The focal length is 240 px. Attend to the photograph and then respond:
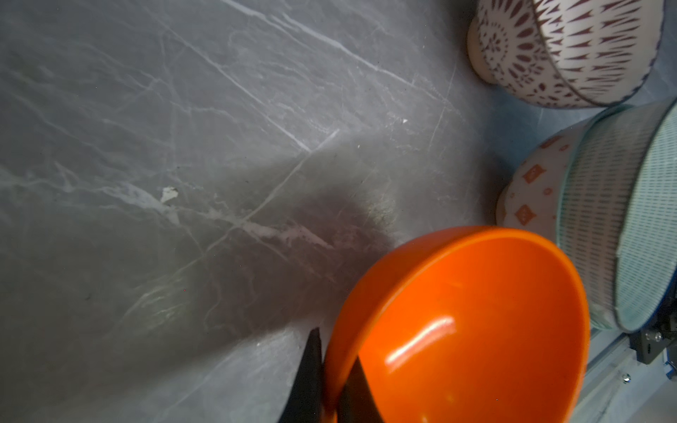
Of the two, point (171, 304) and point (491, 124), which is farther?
point (491, 124)

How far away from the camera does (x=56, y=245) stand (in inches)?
3.89

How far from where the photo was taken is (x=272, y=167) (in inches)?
4.93

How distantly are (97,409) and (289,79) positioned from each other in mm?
171

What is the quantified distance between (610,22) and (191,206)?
0.874 feet

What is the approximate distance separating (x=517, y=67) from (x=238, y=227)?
0.528ft

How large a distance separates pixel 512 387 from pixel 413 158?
124 millimetres

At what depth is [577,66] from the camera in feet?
0.511

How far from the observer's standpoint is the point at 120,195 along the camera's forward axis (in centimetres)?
10.5

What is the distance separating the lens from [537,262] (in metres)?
0.097

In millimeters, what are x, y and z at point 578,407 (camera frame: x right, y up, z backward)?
(236, -177, -225)

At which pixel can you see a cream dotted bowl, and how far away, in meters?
(531, 194), 0.130 meters

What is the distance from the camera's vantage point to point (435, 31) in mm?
154

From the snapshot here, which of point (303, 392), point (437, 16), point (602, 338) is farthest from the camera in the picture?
point (602, 338)

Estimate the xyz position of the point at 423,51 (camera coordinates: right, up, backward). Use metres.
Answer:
(0.060, 0.094, -0.152)

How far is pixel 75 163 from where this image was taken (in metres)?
0.099

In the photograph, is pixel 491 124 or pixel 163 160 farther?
pixel 491 124

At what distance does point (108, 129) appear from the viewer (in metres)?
0.102
